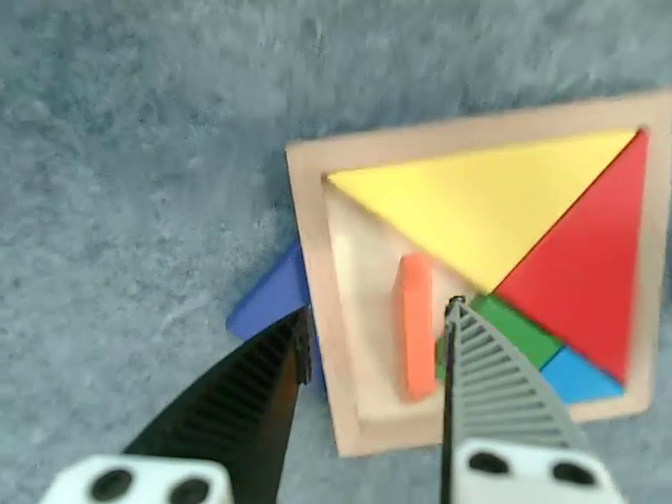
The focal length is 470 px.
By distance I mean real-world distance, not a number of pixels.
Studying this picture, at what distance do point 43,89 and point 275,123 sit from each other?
0.074 m

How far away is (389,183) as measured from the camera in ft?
0.489

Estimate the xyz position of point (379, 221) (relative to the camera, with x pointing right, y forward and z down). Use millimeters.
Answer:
(14, 155, -10)

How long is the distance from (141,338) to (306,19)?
0.128 meters

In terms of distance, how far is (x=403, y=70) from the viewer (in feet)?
0.477

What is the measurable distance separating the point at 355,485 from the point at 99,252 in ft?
0.467

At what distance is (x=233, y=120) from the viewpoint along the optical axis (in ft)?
0.499

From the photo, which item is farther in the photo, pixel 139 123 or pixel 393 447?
pixel 393 447

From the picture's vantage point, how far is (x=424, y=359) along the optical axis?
16.7 centimetres

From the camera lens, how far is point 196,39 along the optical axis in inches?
5.67

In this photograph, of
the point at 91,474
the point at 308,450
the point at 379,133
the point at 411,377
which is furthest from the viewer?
the point at 308,450

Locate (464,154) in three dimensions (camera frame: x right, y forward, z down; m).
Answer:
(0.040, 0.145, -0.030)

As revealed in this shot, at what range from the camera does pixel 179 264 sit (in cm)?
17.1

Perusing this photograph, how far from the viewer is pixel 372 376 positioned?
177 millimetres

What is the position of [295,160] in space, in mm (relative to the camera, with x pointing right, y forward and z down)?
(-12, 147, -29)

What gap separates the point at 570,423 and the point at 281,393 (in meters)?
0.058

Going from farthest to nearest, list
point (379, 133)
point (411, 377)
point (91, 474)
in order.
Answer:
point (411, 377) > point (379, 133) > point (91, 474)

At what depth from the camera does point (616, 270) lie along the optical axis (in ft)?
0.517

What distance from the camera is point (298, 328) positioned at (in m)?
0.121

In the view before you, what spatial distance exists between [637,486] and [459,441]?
0.178m

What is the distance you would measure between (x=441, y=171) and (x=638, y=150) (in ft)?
0.194

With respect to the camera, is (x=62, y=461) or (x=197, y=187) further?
(x=62, y=461)

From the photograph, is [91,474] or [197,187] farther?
[197,187]
